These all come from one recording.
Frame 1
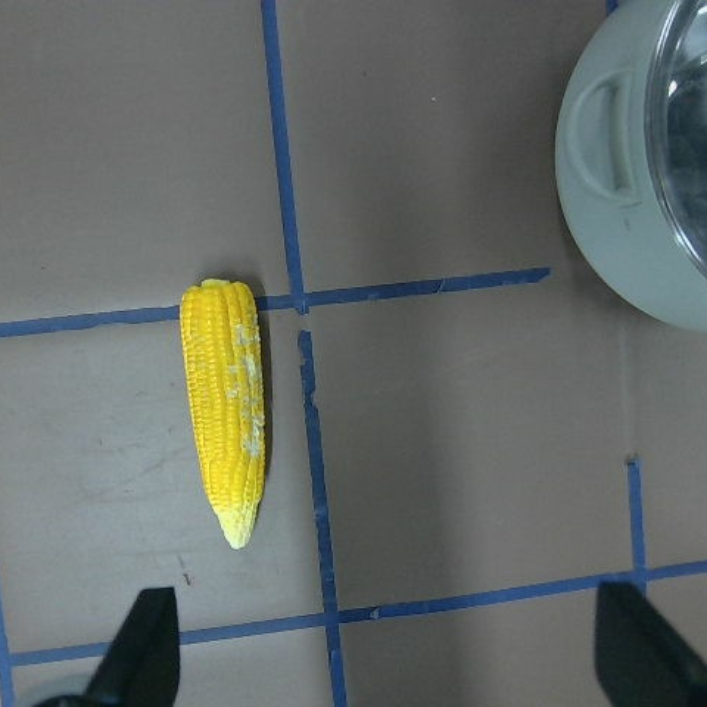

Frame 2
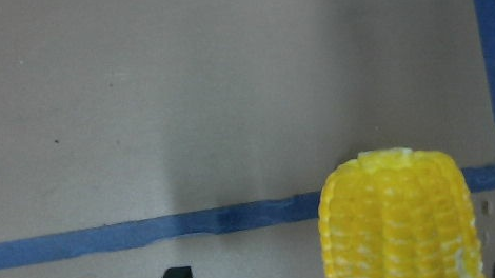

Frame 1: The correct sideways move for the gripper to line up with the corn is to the left.
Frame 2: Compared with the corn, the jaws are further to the left in the image.
